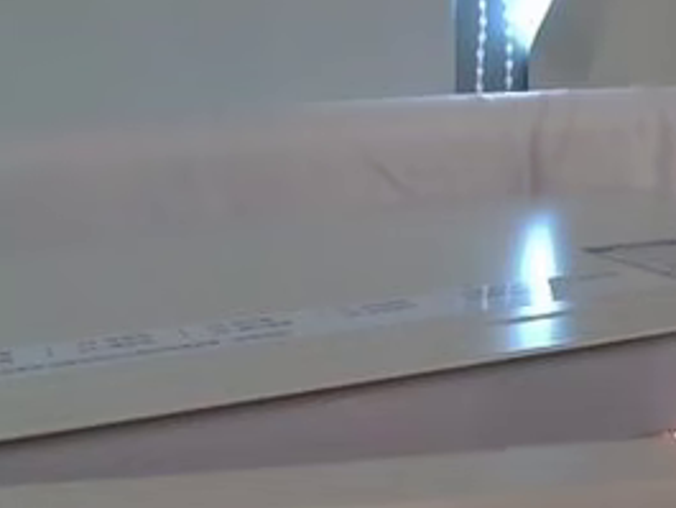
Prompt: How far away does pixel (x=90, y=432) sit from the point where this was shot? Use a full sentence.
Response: The distance between the lens and pixel (x=90, y=432) is 21.6 cm.

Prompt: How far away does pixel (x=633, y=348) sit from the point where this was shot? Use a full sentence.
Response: The distance between the lens and pixel (x=633, y=348) is 25.5 cm.

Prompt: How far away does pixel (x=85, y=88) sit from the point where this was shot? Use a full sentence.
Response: The distance between the lens and pixel (x=85, y=88) is 73.7 cm.

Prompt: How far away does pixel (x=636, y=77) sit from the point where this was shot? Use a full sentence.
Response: The distance between the lens and pixel (x=636, y=77) is 85.1 cm.

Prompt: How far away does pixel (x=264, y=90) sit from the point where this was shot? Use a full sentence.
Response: The distance between the lens and pixel (x=264, y=90) is 77.6 cm.

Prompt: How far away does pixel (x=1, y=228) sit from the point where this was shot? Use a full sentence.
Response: The distance between the lens and pixel (x=1, y=228) is 49.5 cm.

